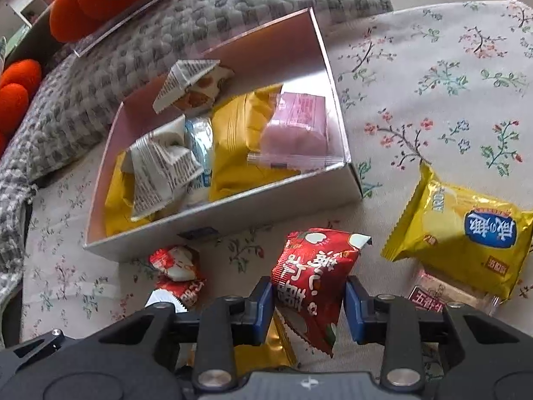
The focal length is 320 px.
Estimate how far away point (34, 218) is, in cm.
36.9
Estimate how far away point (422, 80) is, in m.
0.247
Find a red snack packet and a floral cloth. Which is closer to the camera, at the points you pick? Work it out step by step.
Red snack packet: at (309, 274), depth ≈ 12.3 cm
Floral cloth: at (479, 90), depth ≈ 22.6 cm
Comparison: 12.3 < 22.6
Closer to the camera: red snack packet
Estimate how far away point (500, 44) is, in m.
0.240
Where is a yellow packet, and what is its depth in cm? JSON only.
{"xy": [474, 237], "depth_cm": 15.8}
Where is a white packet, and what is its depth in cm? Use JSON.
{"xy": [164, 165], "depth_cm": 23.4}
